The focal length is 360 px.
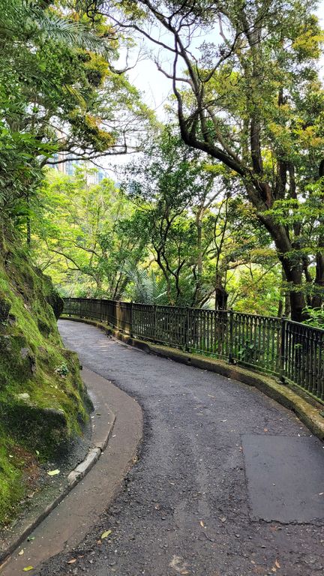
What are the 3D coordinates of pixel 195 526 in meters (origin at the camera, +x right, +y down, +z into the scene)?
(0.26, 1.87, 2.84)

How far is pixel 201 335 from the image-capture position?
9055mm

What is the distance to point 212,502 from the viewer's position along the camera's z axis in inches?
125

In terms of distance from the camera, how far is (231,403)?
5.90m

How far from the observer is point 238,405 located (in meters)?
5.78

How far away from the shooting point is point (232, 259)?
14000 mm

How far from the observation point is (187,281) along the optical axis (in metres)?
15.4

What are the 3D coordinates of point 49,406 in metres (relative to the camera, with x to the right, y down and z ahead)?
(-1.14, 1.20, 3.67)

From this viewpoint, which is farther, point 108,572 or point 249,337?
point 249,337

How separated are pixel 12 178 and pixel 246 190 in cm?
939

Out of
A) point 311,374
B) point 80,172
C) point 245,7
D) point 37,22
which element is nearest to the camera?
point 311,374

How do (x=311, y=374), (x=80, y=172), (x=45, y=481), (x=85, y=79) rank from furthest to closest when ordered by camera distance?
1. (x=80, y=172)
2. (x=85, y=79)
3. (x=311, y=374)
4. (x=45, y=481)

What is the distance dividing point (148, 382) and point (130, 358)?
8.61 ft

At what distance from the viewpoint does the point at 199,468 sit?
3781mm

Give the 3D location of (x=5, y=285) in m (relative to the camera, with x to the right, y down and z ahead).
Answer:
(-1.96, -0.03, 4.55)

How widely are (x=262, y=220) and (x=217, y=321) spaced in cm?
440

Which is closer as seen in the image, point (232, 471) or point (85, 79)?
point (232, 471)

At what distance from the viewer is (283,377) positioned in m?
6.28

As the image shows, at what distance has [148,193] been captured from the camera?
13438mm

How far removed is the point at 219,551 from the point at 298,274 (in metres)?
10.3

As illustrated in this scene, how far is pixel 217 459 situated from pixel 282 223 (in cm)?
712

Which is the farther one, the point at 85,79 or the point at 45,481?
the point at 85,79

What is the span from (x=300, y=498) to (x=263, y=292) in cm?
1393
